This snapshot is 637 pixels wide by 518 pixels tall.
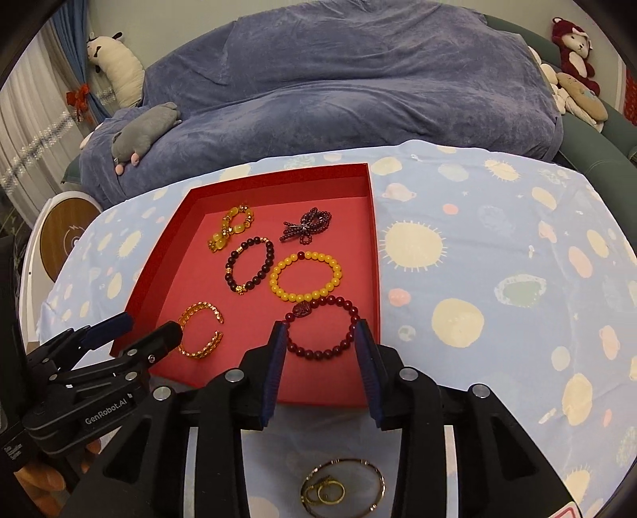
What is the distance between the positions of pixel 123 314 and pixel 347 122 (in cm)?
76.9

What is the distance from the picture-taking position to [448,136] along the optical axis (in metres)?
0.652

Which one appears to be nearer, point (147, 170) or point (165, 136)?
point (147, 170)

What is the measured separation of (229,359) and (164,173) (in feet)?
3.122

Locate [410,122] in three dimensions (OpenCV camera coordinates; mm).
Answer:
(291, -471, 657)

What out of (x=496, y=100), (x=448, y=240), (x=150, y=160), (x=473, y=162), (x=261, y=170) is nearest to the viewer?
(x=448, y=240)

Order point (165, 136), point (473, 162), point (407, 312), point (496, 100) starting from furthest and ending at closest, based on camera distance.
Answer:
point (165, 136) → point (496, 100) → point (473, 162) → point (407, 312)

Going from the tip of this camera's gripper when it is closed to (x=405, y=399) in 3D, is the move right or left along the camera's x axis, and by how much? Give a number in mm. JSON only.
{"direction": "right", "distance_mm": 27}

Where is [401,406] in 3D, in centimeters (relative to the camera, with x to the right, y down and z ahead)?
(2.7, 4.5, 6.8)

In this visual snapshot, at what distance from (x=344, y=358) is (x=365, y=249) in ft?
0.365

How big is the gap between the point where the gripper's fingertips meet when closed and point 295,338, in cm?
7.9

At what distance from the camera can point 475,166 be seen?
302 millimetres

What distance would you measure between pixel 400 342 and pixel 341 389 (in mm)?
59

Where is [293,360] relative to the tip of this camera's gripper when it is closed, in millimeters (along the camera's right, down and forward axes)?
(-23, 39, 61)

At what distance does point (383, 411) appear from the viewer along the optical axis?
0.219ft

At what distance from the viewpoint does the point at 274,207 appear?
1.019ft

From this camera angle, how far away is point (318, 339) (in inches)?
7.79

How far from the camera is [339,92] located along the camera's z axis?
0.713m

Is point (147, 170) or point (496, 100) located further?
point (147, 170)

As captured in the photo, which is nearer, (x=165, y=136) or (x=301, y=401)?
(x=301, y=401)

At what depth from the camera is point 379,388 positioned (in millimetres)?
75

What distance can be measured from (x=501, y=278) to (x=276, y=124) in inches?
30.87

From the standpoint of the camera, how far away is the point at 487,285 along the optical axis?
193 mm

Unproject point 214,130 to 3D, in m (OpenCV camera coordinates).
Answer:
(-0.400, -0.525, 0.771)

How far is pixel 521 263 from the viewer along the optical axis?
0.644 ft

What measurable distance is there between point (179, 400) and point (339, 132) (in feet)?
2.650

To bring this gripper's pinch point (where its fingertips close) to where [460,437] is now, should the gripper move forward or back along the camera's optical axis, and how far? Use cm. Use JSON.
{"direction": "back", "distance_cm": 7.0}
